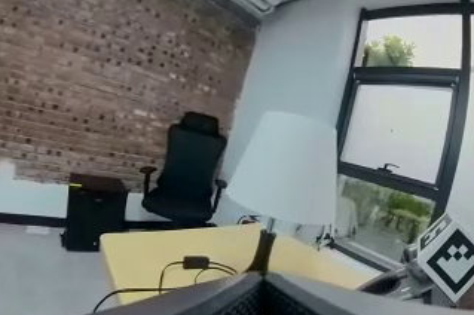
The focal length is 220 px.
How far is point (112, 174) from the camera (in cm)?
175.8
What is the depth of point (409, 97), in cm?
151.9
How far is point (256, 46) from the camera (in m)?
2.45
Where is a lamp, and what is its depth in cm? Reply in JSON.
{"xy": [283, 174], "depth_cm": 34.6}
